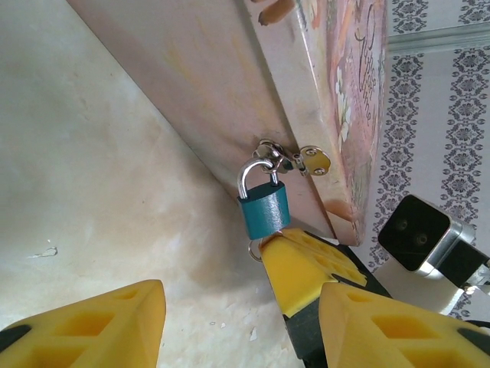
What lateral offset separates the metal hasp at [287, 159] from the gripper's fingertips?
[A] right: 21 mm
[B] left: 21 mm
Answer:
A
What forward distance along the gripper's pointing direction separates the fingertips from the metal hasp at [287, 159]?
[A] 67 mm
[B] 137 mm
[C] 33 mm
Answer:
A
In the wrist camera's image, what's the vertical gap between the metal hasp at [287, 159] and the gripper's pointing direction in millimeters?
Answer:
up: 20 mm
